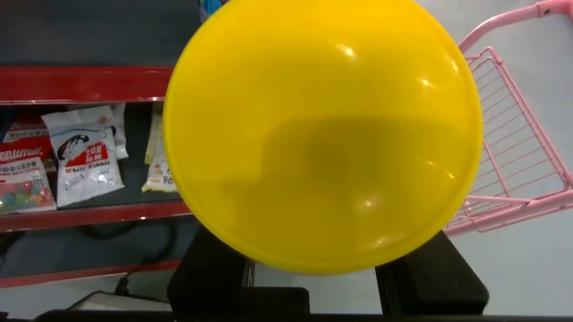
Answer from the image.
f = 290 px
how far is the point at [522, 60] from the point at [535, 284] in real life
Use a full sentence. A string stretched from the point at [535, 284] to the point at [522, 60] would measure 59.6 inches.
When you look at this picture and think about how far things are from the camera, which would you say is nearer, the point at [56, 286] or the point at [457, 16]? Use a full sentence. Looking at the point at [56, 286] and the point at [457, 16], what sits nearer the lens is the point at [56, 286].
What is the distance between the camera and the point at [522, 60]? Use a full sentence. Along the camera's viewing axis, the point at [522, 60] is 77.5 inches out.
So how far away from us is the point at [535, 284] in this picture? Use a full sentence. By my estimate, the point at [535, 284] is 49.1 inches from the camera.
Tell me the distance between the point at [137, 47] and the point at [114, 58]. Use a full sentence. The 3D distance between the point at [137, 47] and the point at [114, 58] comes to 1.1 inches.
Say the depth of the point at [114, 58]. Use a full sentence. The point at [114, 58] is at a depth of 12.4 inches.
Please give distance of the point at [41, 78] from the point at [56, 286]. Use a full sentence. The distance separating the point at [41, 78] and the point at [56, 286] is roughly 39.1 inches.
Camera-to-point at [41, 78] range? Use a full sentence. The point at [41, 78] appears at a camera distance of 12.0 inches.
